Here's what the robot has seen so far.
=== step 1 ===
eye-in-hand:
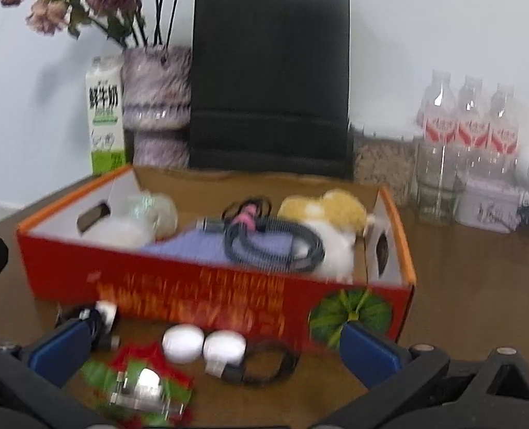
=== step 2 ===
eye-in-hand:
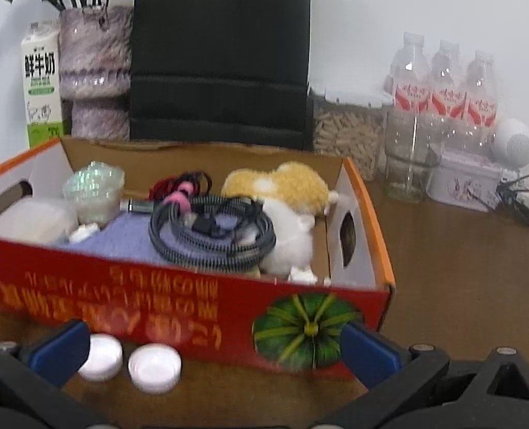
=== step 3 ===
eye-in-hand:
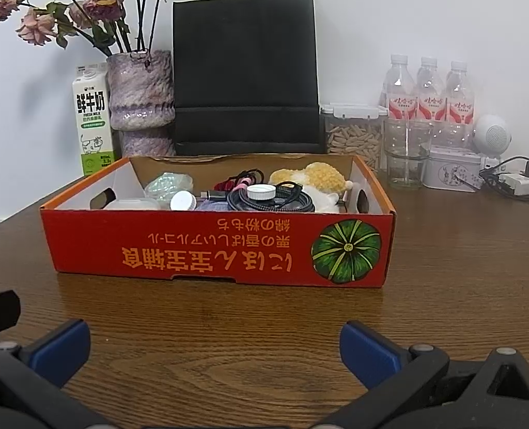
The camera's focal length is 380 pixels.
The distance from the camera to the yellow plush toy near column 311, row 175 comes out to 47 cm.
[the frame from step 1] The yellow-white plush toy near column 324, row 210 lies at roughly 40 cm from the camera.
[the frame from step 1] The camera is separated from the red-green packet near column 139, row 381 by 19 cm.
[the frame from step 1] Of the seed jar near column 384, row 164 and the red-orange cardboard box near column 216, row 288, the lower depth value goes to the red-orange cardboard box.
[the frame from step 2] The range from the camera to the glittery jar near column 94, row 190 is 32 cm.
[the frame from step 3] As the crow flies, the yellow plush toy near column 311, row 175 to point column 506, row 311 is 28 cm.
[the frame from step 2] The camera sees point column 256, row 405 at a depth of 19 cm.
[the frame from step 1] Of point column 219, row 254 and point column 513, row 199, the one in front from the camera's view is point column 219, row 254.
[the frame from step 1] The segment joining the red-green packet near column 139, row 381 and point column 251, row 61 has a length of 51 cm.
